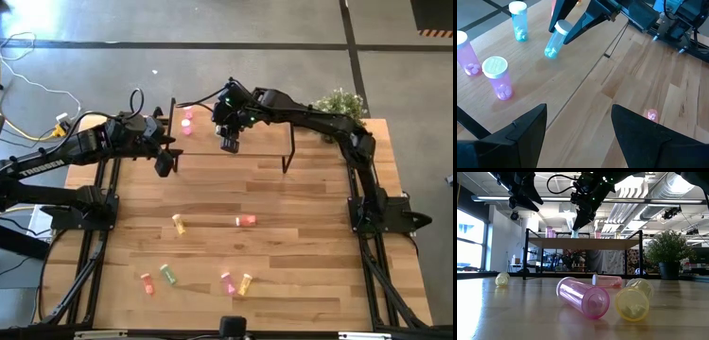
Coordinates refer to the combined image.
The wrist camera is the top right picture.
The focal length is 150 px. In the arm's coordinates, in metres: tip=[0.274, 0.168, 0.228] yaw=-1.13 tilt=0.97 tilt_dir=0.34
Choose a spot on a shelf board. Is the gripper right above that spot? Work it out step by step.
Shelf board: pixel (535, 93)
Spot straight below the gripper: (557, 162)
Error right in the image: about -0.046 m
Error up in the image: about 0.068 m
Image right, in the arm's axes = (cos(yaw), sin(yaw)) = (cos(-1.13), sin(-1.13)) = (0.427, -0.904)
Image up, in the arm's axes = (-sin(yaw), cos(yaw)) = (0.904, 0.427)
Move = error right * image right + error up * image up = -0.046 * (0.427, -0.904) + 0.068 * (0.904, 0.427) = (0.042, 0.071) m
Target = tip + move = (0.274, 0.168) + (0.042, 0.071) = (0.316, 0.239) m
Distance to move = sqrt(0.042^2 + 0.071^2) = 0.082 m
Lined up (within 0.02 m)? 0.082 >= 0.02, so no
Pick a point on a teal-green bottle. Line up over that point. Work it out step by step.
Teal-green bottle: pixel (518, 21)
Spot straight below the gripper: (557, 162)
Error right in the image: about -0.085 m
Error up in the image: about 0.175 m
Image right, in the arm's axes = (cos(yaw), sin(yaw)) = (cos(-1.13), sin(-1.13)) = (0.427, -0.904)
Image up, in the arm's axes = (-sin(yaw), cos(yaw)) = (0.904, 0.427)
Move = error right * image right + error up * image up = -0.085 * (0.427, -0.904) + 0.175 * (0.904, 0.427) = (0.122, 0.152) m
Target = tip + move = (0.274, 0.168) + (0.122, 0.152) = (0.396, 0.320) m
Distance to move = sqrt(0.122^2 + 0.152^2) = 0.195 m
Lined up to begin with (within 0.02 m)? 0.195 >= 0.02, so no
